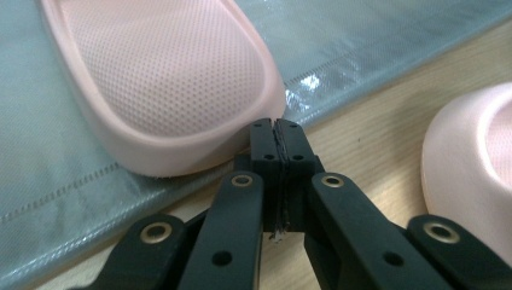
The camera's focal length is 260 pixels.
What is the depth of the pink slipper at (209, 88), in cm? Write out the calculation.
Actual span: about 8.7 cm
Endpoints: (74, 88), (284, 88)
Apparent span = 284 - 74 = 210 px
Distance from the camera = focal length * actual span / apparent span = 260 * 8.7 / 210 = 10.8 cm
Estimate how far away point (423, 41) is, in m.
0.170
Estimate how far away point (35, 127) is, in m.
0.125
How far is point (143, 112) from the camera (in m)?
0.099
